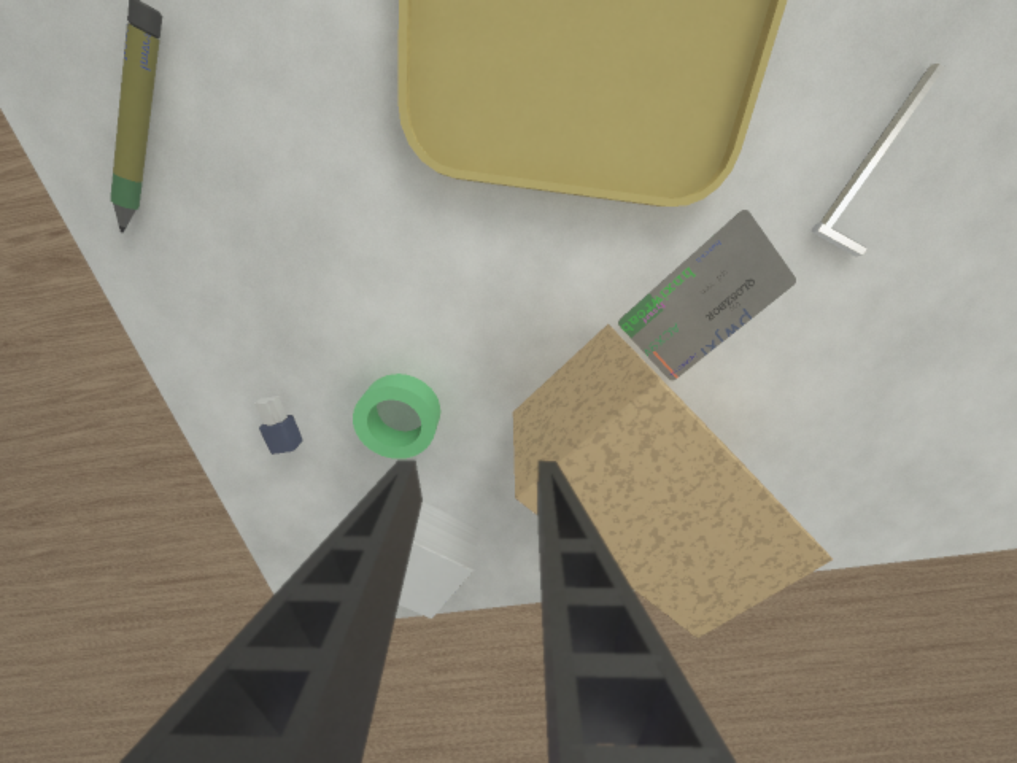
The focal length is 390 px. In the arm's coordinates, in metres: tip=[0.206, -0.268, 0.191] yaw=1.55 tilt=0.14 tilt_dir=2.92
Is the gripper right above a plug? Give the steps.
Plug: pixel (277, 426)
Spot straight below the gripper: (494, 326)
Error right in the image: about -0.133 m
Error up in the image: about -0.058 m
Image right, in the arm's axes = (cos(yaw), sin(yaw)) = (cos(1.55), sin(1.55)) = (0.021, 1.000)
Image up, in the arm's axes = (-sin(yaw), cos(yaw)) = (-1.000, 0.021)
Move = error right * image right + error up * image up = -0.133 * (0.021, 1.000) + (-0.058) * (-1.000, 0.021) = (0.055, -0.134) m
Target = tip + move = (0.206, -0.268) + (0.055, -0.134) = (0.261, -0.402) m
Distance to move = sqrt(0.055^2 + (-0.134)^2) = 0.145 m
Lined up (within 0.02 m)? 0.145 >= 0.02, so no
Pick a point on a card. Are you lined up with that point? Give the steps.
Card: pixel (709, 296)
Spot straight below the gripper: (494, 326)
Error right in the image: about 0.121 m
Error up in the image: about 0.016 m
Image right, in the arm's axes = (cos(yaw), sin(yaw)) = (cos(1.55), sin(1.55)) = (0.021, 1.000)
Image up, in the arm's axes = (-sin(yaw), cos(yaw)) = (-1.000, 0.021)
Move = error right * image right + error up * image up = 0.121 * (0.021, 1.000) + 0.016 * (-1.000, 0.021) = (-0.013, 0.121) m
Target = tip + move = (0.206, -0.268) + (-0.013, 0.121) = (0.193, -0.147) m
Distance to move = sqrt((-0.013)^2 + 0.121^2) = 0.122 m
Lined up (within 0.02 m)? 0.122 >= 0.02, so no
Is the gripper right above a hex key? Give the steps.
Hex key: pixel (870, 162)
Spot straight below the gripper: (494, 326)
Error right in the image: about 0.184 m
Error up in the image: about 0.081 m
Image right, in the arm's axes = (cos(yaw), sin(yaw)) = (cos(1.55), sin(1.55)) = (0.021, 1.000)
Image up, in the arm's axes = (-sin(yaw), cos(yaw)) = (-1.000, 0.021)
Move = error right * image right + error up * image up = 0.184 * (0.021, 1.000) + 0.081 * (-1.000, 0.021) = (-0.077, 0.186) m
Target = tip + move = (0.206, -0.268) + (-0.077, 0.186) = (0.129, -0.082) m
Distance to move = sqrt((-0.077)^2 + 0.186^2) = 0.201 m
Lined up (within 0.02 m)? 0.201 >= 0.02, so no
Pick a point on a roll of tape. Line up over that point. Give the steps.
Roll of tape: pixel (390, 436)
Spot straight below the gripper: (494, 326)
Error right in the image: about -0.068 m
Error up in the image: about -0.068 m
Image right, in the arm's axes = (cos(yaw), sin(yaw)) = (cos(1.55), sin(1.55)) = (0.021, 1.000)
Image up, in the arm's axes = (-sin(yaw), cos(yaw)) = (-1.000, 0.021)
Move = error right * image right + error up * image up = -0.068 * (0.021, 1.000) + (-0.068) * (-1.000, 0.021) = (0.067, -0.069) m
Target = tip + move = (0.206, -0.268) + (0.067, -0.069) = (0.273, -0.337) m
Distance to move = sqrt(0.067^2 + (-0.069)^2) = 0.096 m
Lined up before the move (within 0.02 m)? 0.096 >= 0.02, so no
